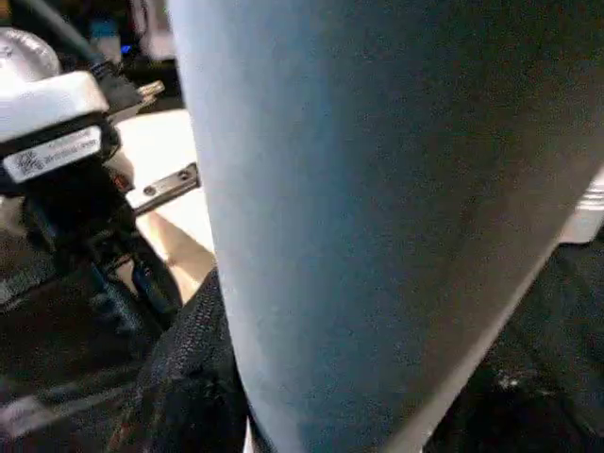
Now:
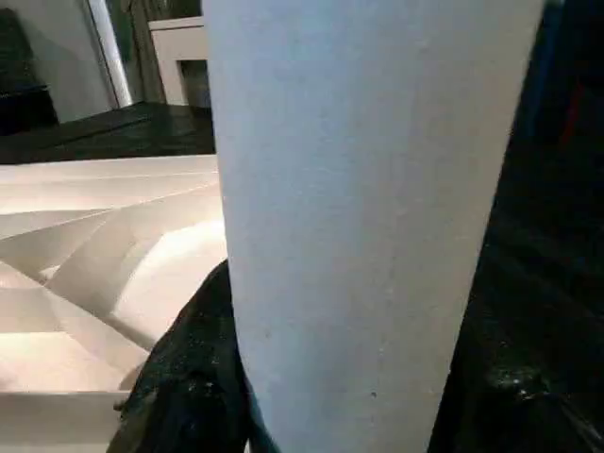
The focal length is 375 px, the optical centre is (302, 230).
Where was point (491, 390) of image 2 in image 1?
on the gripper
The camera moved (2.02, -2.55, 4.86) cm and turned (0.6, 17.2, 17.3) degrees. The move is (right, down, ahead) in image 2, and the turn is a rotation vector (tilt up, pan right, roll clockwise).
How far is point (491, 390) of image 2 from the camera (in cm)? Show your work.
Same point in image 1: it moves with the camera, so can't triangulate
Depth ≈ 6.4 cm
